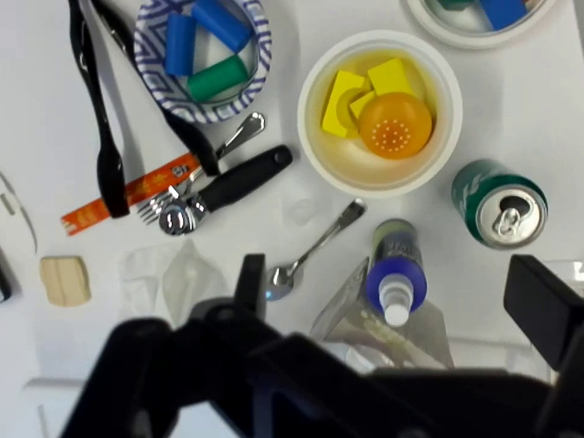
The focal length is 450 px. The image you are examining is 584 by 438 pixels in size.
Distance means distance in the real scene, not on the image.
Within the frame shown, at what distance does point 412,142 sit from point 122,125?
0.337m

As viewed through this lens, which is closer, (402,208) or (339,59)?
(339,59)

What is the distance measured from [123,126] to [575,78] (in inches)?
19.18

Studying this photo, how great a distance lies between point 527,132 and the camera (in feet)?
1.474

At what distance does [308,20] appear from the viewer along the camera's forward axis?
1.538ft

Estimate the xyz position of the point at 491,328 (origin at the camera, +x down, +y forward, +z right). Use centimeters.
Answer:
(12.6, 50.9, 23.0)

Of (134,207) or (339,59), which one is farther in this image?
(134,207)

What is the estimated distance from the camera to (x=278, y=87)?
1.612 feet

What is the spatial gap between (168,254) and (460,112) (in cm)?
37.5

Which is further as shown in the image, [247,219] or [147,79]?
[247,219]

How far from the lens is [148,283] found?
57.5 cm

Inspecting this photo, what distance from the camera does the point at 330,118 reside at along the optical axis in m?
0.446

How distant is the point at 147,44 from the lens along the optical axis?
472 mm

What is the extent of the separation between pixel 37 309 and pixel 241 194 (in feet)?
1.180

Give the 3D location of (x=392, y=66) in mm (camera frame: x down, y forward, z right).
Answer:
(-142, 416, 94)

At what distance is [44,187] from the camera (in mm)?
582

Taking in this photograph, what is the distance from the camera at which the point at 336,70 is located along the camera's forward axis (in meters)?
0.435

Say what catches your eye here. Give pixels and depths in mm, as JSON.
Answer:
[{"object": "spray bottle", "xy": [396, 262], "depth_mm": 379}, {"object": "tissue box", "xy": [426, 341], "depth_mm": 419}, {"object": "blue block", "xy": [179, 45], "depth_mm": 473}, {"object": "patterned bowl", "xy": [148, 57], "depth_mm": 475}, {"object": "plate", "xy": [474, 41], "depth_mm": 428}, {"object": "green block", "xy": [217, 79], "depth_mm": 480}]
